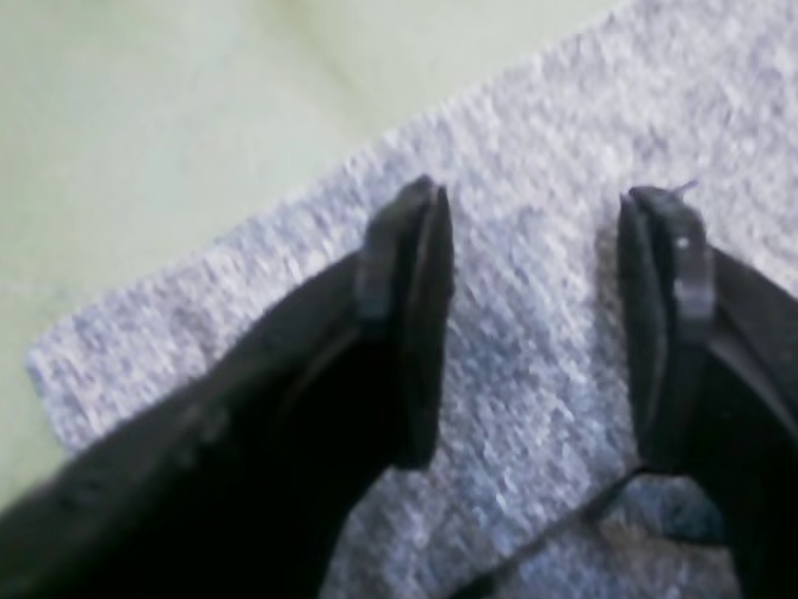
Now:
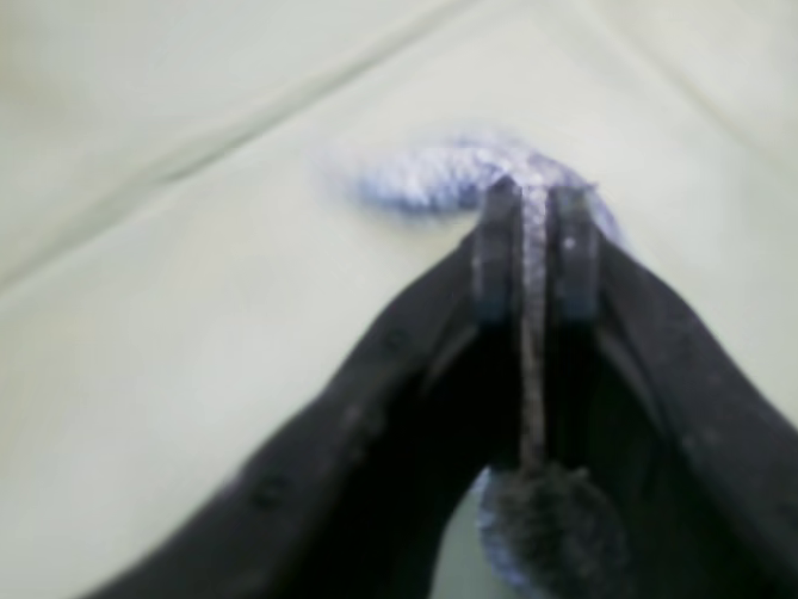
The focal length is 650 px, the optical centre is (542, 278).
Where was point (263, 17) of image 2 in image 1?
out of view
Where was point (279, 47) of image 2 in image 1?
out of view
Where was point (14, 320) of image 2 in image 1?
out of view
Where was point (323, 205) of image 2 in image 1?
out of view
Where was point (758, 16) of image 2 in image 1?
out of view
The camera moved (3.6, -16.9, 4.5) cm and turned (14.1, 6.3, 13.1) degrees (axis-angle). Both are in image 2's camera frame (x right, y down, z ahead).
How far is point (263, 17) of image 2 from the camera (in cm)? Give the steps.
Same point in image 1: out of view, so can't triangulate
Depth by eye ≈ 26.4 cm
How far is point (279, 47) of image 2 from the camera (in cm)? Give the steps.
Same point in image 1: out of view, so can't triangulate
Depth by eye ≈ 25.6 cm
